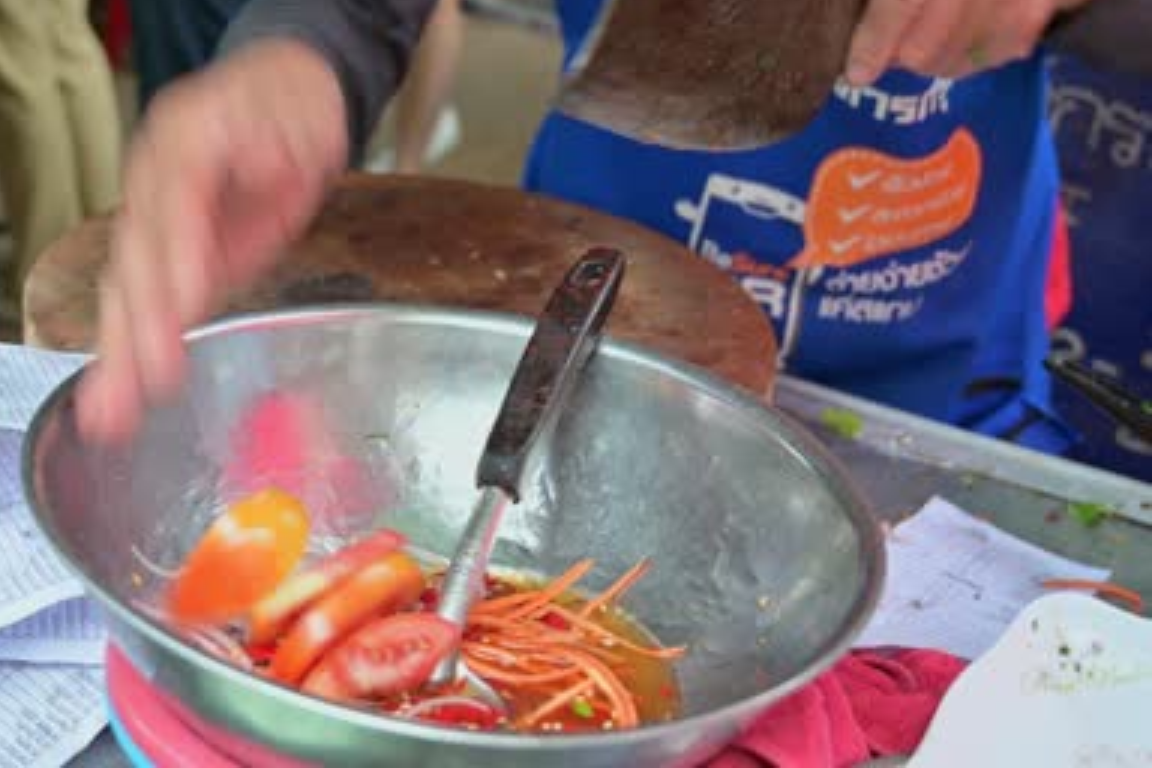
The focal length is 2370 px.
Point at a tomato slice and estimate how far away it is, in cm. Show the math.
Pixel: (382, 658)
Endpoints: (304, 688), (454, 631)
Span in pixels = √((454 − 304)² + (688 − 631)²) = 160 px
True span ≈ 6.0 cm
Distance from the camera = focal length × true span ÷ span in pixels = 2370 × 6.0 ÷ 160 = 88.9 cm
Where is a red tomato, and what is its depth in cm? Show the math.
Pixel: (316, 583)
Endpoints: (250, 631), (394, 532)
Span in pixels = √((394 − 250)² + (631 − 532)²) = 175 px
True span ≈ 6.8 cm
Distance from the camera = focal length × true span ÷ span in pixels = 2370 × 6.8 ÷ 175 = 92.1 cm
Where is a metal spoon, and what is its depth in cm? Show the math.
Pixel: (523, 430)
Endpoints: (433, 682), (595, 250)
Span in pixels = √((595 − 433)² + (682 − 250)²) = 461 px
True span ≈ 19.1 cm
Distance from the camera = focal length × true span ÷ span in pixels = 2370 × 19.1 ÷ 461 = 98.2 cm
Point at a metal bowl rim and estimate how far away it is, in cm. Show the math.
Pixel: (514, 328)
Endpoints: (28, 496), (886, 562)
Span in pixels = √((886 − 28)² + (562 − 496)²) = 861 px
True span ≈ 34.5 cm
Distance from the camera = focal length × true span ÷ span in pixels = 2370 × 34.5 ÷ 861 = 95.0 cm
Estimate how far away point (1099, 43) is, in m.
1.179
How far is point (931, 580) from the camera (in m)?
1.124
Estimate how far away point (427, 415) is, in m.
1.037
